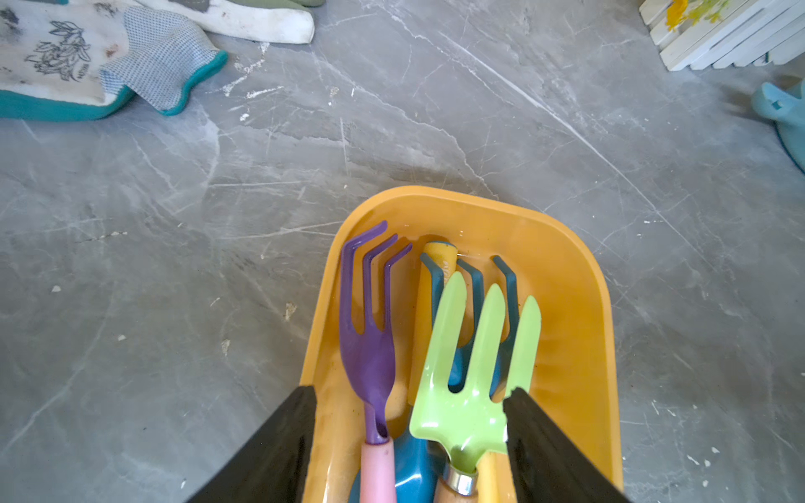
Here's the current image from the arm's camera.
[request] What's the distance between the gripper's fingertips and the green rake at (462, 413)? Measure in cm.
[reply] ~8.5 cm.
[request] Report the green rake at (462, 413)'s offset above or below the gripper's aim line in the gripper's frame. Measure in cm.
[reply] Down: 6.6 cm.
